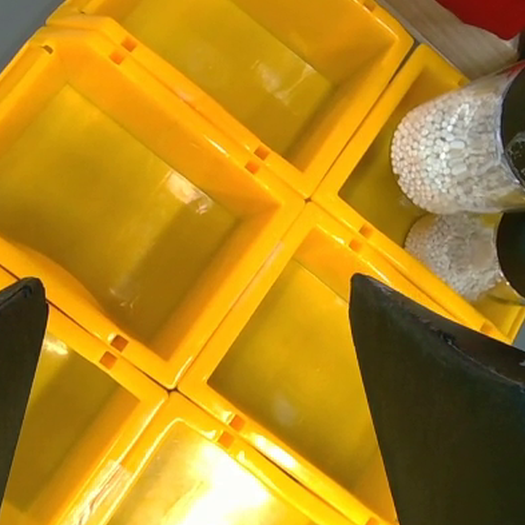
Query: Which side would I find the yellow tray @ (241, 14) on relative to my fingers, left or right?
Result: right
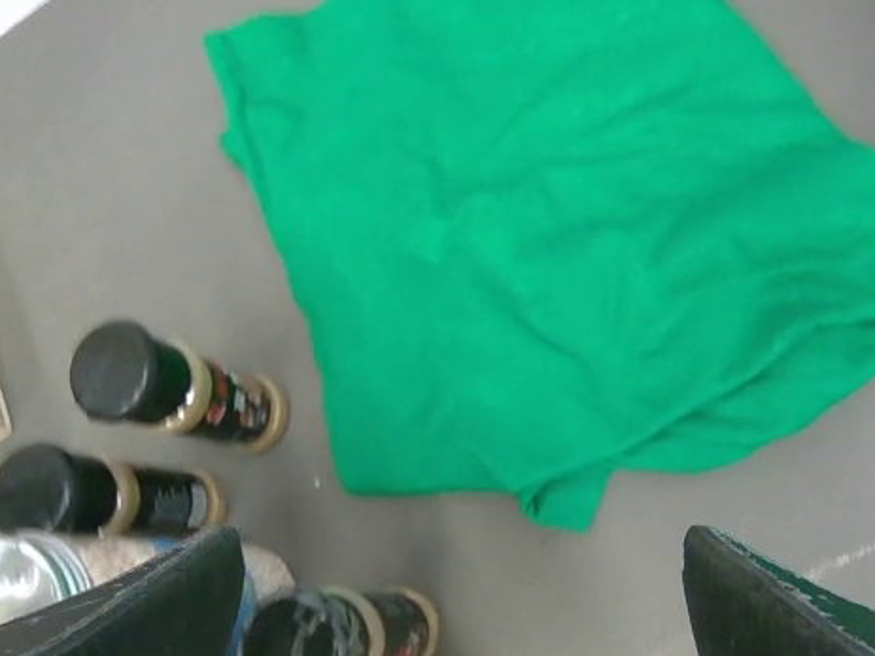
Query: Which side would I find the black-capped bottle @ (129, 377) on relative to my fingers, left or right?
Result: left
